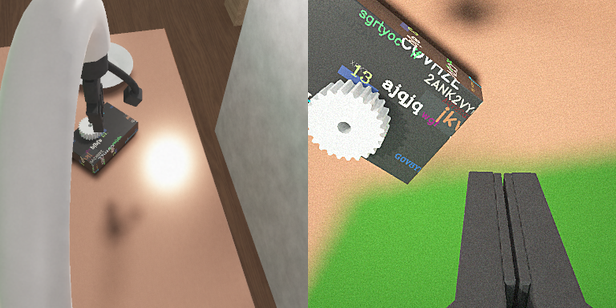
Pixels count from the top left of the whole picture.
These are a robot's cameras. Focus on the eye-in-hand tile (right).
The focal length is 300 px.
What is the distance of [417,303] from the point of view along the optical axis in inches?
16.85

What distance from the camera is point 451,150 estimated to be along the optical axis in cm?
29.4

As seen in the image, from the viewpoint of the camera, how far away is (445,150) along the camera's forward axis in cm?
29.4

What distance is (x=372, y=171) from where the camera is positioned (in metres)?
0.307

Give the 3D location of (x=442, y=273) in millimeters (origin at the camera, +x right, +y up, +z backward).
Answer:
(-25, -156, -393)

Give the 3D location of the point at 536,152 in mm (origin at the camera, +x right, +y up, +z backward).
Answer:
(73, 2, -294)

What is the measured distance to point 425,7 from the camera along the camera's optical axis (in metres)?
0.227

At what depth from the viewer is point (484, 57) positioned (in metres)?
0.246

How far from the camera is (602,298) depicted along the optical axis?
0.422 meters

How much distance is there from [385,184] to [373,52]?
0.488 ft

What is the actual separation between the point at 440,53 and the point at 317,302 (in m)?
0.389

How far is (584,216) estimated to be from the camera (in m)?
0.339

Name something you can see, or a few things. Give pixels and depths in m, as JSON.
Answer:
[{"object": "box", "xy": [345, 40], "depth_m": 0.205}, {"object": "gear", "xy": [350, 110], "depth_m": 0.208}]
